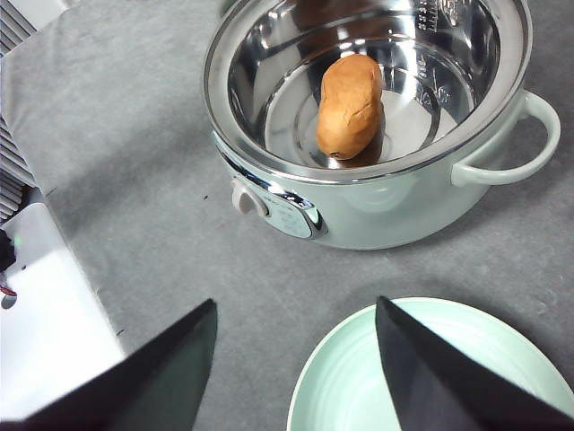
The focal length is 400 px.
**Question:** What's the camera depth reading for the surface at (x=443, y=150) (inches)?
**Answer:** 9.6 inches or so.

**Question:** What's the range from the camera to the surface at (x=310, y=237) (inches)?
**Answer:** Estimated at 12.9 inches.

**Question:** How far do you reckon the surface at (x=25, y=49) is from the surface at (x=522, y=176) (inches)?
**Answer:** Roughly 29.3 inches.

